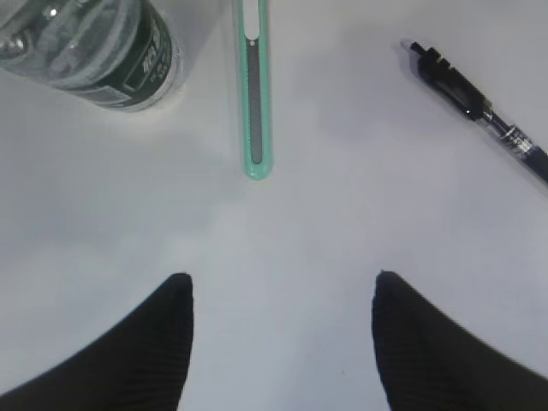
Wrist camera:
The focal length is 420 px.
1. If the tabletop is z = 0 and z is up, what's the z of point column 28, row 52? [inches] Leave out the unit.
4.8
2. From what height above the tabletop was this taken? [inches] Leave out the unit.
10.1
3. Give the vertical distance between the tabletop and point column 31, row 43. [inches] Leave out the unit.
4.9
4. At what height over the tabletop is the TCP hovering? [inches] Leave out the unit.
5.3
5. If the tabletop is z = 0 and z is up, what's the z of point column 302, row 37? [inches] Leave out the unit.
0.0
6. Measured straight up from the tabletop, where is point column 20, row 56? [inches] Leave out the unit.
4.7
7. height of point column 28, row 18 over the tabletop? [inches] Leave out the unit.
5.2
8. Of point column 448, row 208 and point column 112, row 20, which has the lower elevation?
point column 448, row 208
